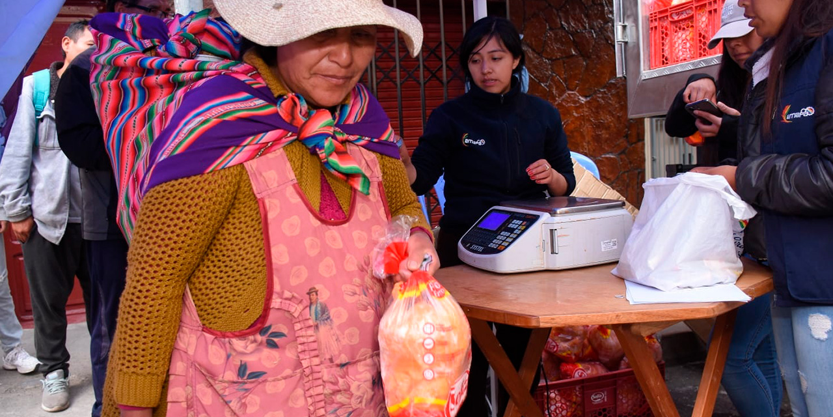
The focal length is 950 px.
**Does the paper on table lie beyond 0.9m of the camera? (Y/N)**
Y.

**Does the colorful knotted scarf lie beyond 0.98m of the camera? (Y/N)**
Y.

**Does the white plastic bag near <684, 234> lie beyond 1m of the camera? (Y/N)**
Y.

**Does point <118, 133> lie beyond 3m of the camera? (Y/N)**
N.

**Does point <60, 171> lie beyond 5.3m of the camera? (Y/N)**
N.

**Does point <606, 213> lie beyond 1m of the camera? (Y/N)**
Y.

